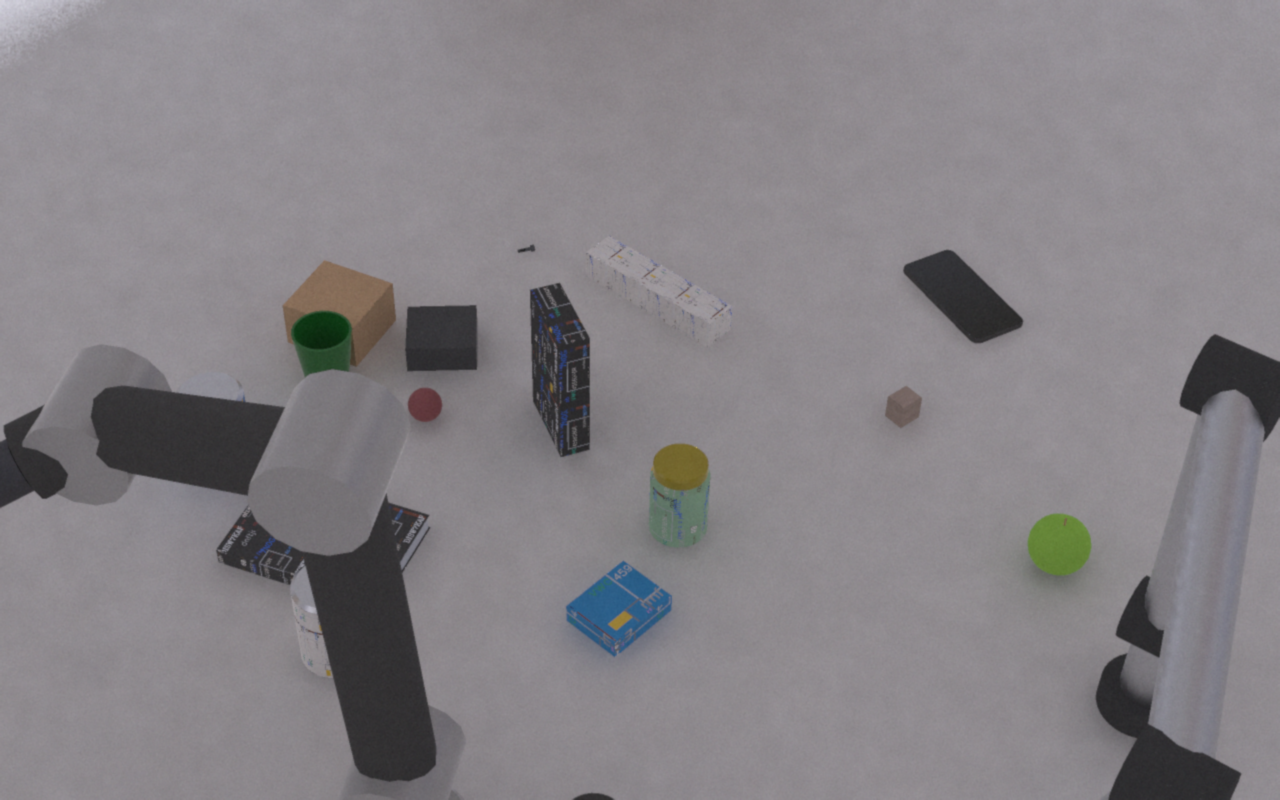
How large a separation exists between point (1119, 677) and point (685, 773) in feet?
1.47

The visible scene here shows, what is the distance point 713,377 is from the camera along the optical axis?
228.1 centimetres

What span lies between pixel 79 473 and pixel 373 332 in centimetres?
68.8

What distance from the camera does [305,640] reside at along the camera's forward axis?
192.0 centimetres

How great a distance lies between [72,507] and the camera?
2.11 meters

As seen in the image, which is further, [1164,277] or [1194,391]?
[1164,277]

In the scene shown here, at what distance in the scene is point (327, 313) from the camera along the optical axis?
87.74 inches

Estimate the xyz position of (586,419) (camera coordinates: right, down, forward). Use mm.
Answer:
(-60, 22, 2154)

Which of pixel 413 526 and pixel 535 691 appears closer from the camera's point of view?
pixel 535 691

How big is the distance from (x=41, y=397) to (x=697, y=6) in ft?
3.77

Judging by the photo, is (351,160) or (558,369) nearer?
(558,369)

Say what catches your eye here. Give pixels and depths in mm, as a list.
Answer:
- cup (322, 341): 2252 mm
- phone (963, 296): 2381 mm

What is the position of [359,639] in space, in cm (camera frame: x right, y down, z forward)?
(-22.4, 19.2, 153.9)

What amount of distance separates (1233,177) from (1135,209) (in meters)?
0.16

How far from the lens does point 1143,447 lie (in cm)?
221.1

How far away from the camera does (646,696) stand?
1.95 m

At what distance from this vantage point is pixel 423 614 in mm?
2016

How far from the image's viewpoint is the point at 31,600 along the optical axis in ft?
6.63
